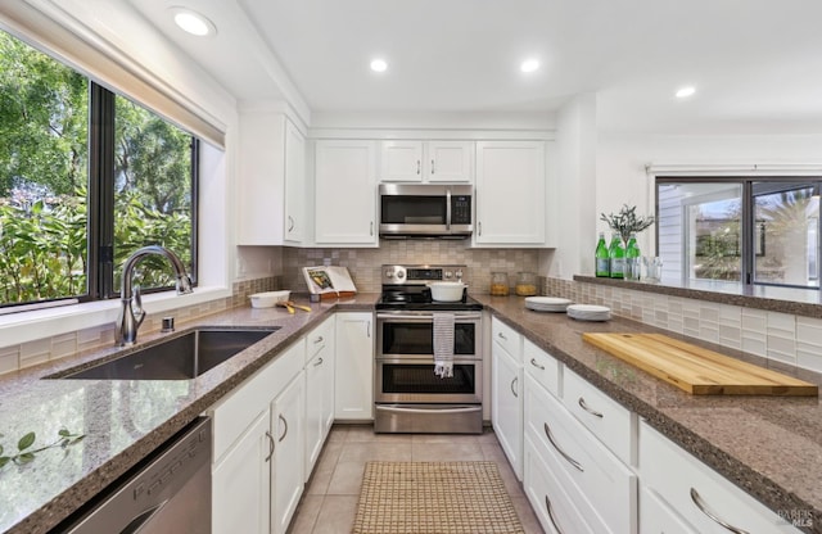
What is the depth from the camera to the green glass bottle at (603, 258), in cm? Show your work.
Edges: (602, 233), (602, 277)
Real size across the view: about 28.3 cm
Size in pixels = 277 - 233 = 44 px
Focal length: about 350 px
Distance = focal length * real size / size in pixels = 350 * 28.3 / 44 = 225.1 cm
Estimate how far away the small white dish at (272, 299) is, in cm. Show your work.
Edges: (249, 300), (290, 297)
Real size across the view: about 25.8 cm
Size in pixels = sqrt((290 - 249)^2 + (300 - 297)^2) = 41 px
Distance = focal length * real size / size in pixels = 350 * 25.8 / 41 = 220.2 cm
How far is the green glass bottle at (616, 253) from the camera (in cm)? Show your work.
Edges: (616, 232), (616, 278)
Real size across the view: about 27.9 cm
Size in pixels = 278 - 232 = 46 px
Distance = focal length * real size / size in pixels = 350 * 27.9 / 46 = 212.3 cm
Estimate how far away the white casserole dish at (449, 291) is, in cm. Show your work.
Edges: (427, 286), (466, 286)
Real size across the view: about 28.4 cm
Size in pixels = 466 - 427 = 39 px
Distance = focal length * real size / size in pixels = 350 * 28.4 / 39 = 254.9 cm
